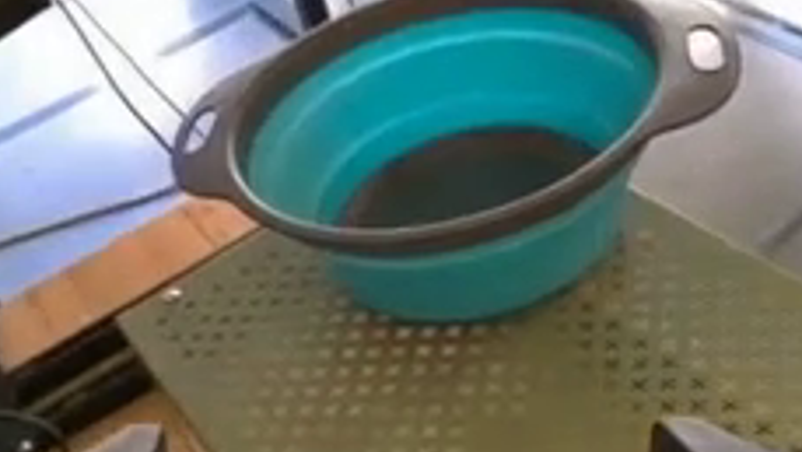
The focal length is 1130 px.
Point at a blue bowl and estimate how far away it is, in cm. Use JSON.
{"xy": [432, 138], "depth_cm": 57.9}
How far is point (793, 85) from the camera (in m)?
2.277
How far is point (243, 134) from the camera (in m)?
0.516
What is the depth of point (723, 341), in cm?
43.9
